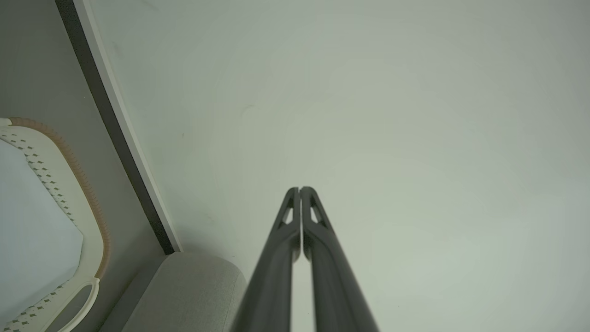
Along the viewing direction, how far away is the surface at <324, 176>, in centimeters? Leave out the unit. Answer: 63.3
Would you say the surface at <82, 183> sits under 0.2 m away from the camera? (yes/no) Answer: No.
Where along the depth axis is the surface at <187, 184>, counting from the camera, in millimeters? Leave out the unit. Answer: 662
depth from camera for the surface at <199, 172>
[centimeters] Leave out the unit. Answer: 63.7
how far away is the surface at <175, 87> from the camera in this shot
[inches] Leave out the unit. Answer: 20.2
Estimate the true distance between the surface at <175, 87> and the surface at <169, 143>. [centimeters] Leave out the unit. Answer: 15.3
